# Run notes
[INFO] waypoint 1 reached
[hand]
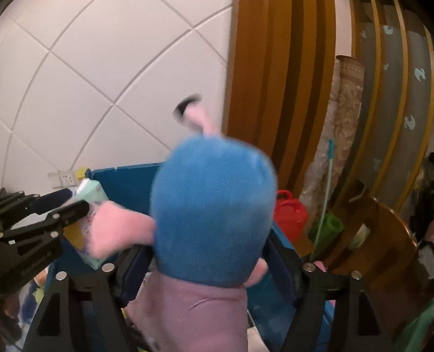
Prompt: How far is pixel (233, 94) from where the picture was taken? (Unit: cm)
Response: 58.7 centimetres

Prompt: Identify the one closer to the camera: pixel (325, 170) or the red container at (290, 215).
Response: the red container at (290, 215)

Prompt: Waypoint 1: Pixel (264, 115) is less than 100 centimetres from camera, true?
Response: yes

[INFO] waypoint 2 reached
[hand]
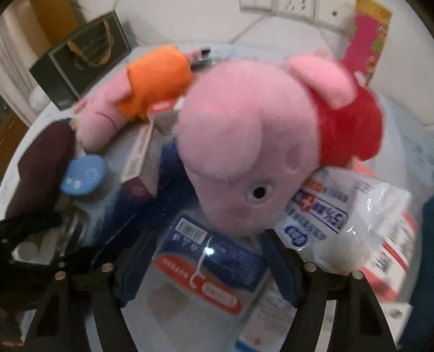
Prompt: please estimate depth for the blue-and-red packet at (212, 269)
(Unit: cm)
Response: 11.0 centimetres

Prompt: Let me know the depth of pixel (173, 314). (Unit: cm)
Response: 11.8 centimetres

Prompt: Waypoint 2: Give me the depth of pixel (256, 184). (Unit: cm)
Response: 8.6 centimetres

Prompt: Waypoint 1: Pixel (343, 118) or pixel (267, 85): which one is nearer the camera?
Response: pixel (267, 85)

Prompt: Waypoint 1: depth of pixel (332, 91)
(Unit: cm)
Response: 69.3 centimetres

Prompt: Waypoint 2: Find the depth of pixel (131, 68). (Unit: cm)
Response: 17.0 centimetres

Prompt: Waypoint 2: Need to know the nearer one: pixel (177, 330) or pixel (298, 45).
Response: pixel (177, 330)

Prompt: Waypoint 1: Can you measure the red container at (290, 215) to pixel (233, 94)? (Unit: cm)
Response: 55.0 centimetres

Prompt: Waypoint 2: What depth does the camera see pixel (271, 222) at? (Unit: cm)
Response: 10.8 centimetres

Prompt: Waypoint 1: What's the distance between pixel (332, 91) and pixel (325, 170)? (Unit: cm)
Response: 44.9 centimetres

